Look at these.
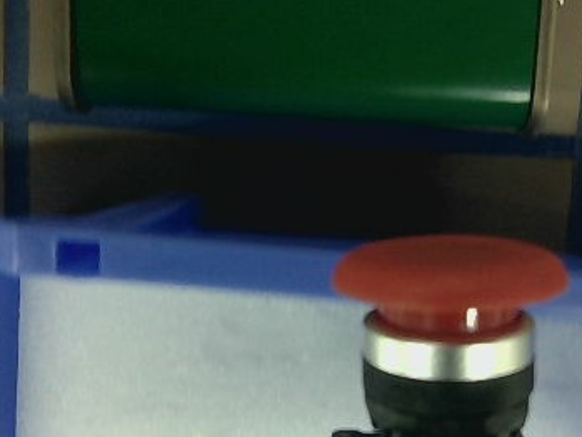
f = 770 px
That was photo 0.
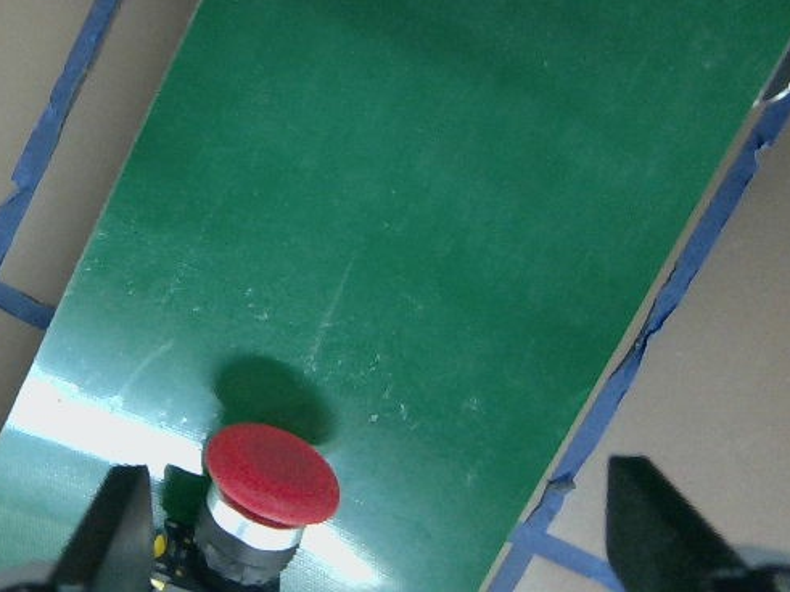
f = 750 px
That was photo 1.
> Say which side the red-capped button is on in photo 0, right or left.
Right
